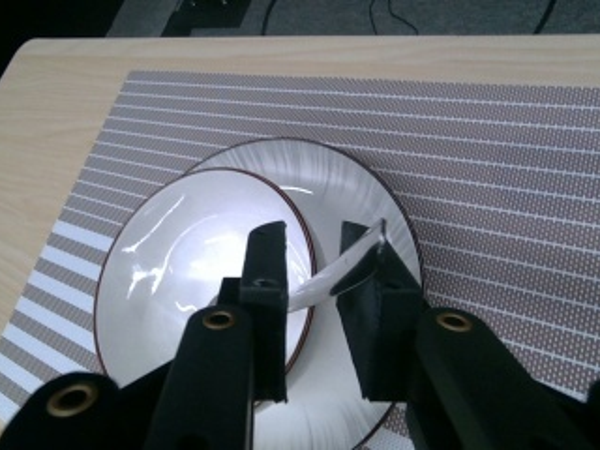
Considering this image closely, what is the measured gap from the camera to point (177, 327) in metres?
0.208

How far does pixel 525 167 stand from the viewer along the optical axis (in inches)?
8.72

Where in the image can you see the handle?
[338, 272]

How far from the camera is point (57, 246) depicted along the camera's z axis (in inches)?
12.66

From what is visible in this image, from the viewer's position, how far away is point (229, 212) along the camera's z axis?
0.670ft

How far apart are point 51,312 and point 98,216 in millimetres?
81

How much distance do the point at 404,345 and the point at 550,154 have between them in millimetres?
190

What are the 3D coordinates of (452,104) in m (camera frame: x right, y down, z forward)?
(0.090, -0.072, 0.248)

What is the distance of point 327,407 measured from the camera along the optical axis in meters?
0.202

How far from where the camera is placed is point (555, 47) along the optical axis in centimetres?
23.8

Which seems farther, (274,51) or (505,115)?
(274,51)

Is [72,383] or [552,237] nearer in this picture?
[72,383]

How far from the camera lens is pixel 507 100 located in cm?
23.7

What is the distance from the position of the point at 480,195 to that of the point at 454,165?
0.023m

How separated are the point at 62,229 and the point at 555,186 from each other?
346 mm

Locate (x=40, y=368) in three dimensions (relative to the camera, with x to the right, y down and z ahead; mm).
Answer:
(-191, 106, 285)

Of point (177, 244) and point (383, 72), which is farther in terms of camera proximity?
point (383, 72)

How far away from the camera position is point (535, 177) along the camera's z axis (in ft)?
0.716
